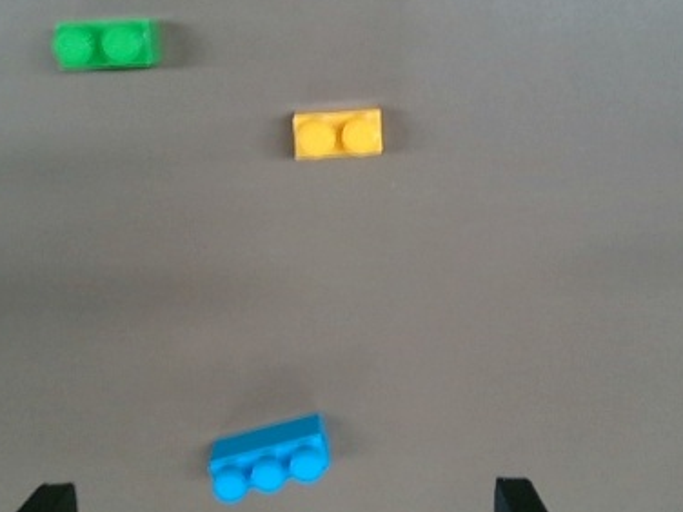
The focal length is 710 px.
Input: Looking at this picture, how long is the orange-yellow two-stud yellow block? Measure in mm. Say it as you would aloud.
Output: Sixty-two millimetres
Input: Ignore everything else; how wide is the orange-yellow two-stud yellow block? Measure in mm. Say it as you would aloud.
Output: Thirty-two millimetres
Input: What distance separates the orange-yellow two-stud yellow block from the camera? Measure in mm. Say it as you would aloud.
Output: Four hundred ninety-four millimetres
